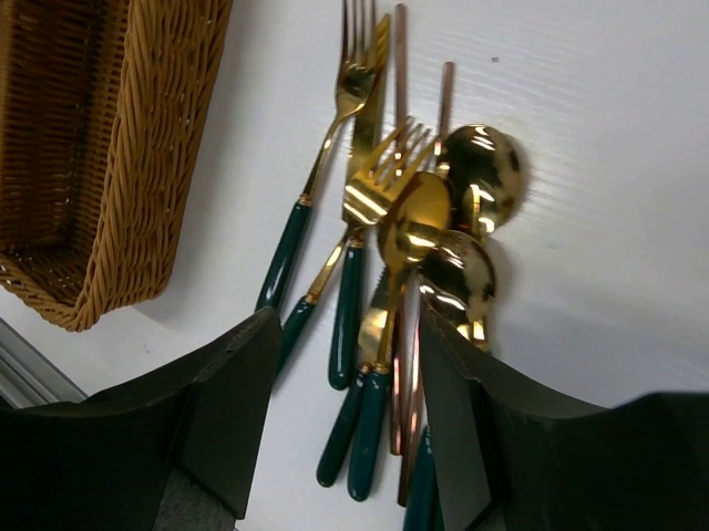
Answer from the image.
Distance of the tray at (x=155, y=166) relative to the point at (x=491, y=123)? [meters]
roughly 0.192 meters
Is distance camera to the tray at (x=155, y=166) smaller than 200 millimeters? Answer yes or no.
no
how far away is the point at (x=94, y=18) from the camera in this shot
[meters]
roughly 0.304 meters
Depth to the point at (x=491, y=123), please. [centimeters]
roughly 19.5 centimeters
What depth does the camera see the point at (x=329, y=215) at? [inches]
roughly 9.5 inches
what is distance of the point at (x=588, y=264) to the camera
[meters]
roughly 0.183 meters
